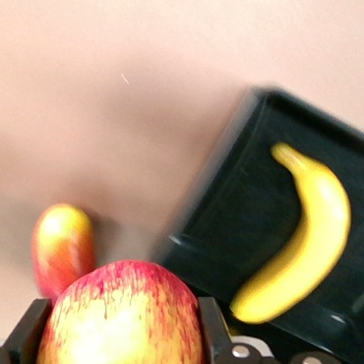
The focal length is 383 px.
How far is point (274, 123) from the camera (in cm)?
35.5
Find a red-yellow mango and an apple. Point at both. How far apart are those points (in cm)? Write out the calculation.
Red-yellow mango: at (63, 248), depth ≈ 37.9 cm
Apple: at (119, 329), depth ≈ 12.5 cm
Difference across the image ≈ 8.0 cm
Depth difference = 37.9 − 12.5 = 25.4 cm
Straight-line distance = √(difference across the image² + depth difference²) = √(8.0² + 25.4²) = 26.6 cm
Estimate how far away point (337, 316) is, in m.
0.416
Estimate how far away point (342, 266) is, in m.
0.396
